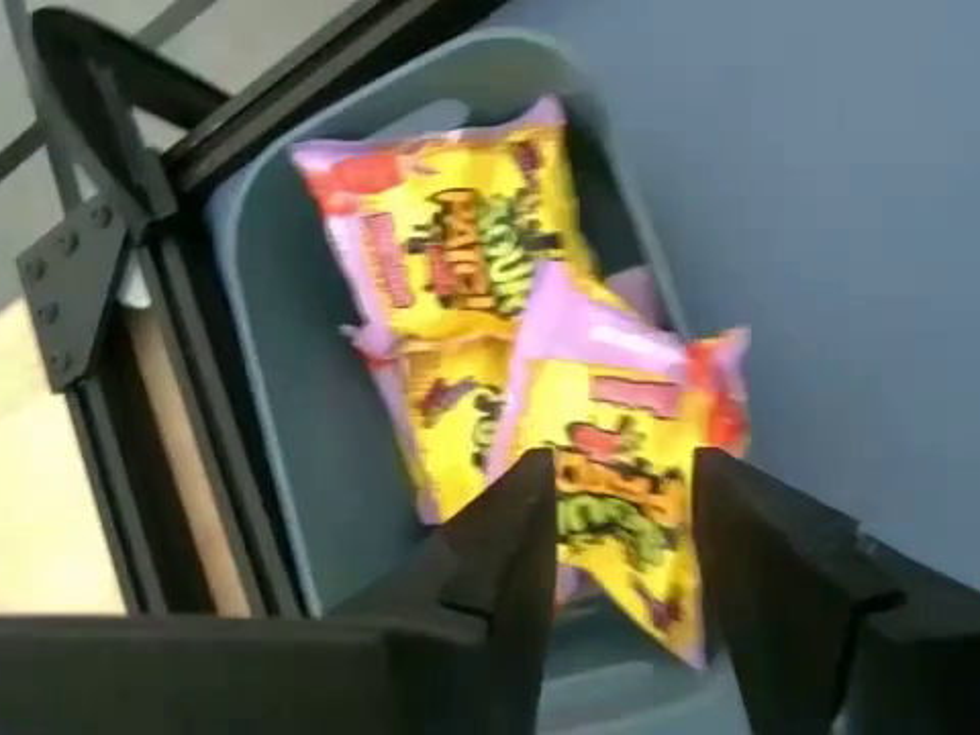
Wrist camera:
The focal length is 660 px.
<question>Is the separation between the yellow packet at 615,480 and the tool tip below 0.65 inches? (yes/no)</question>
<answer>no</answer>
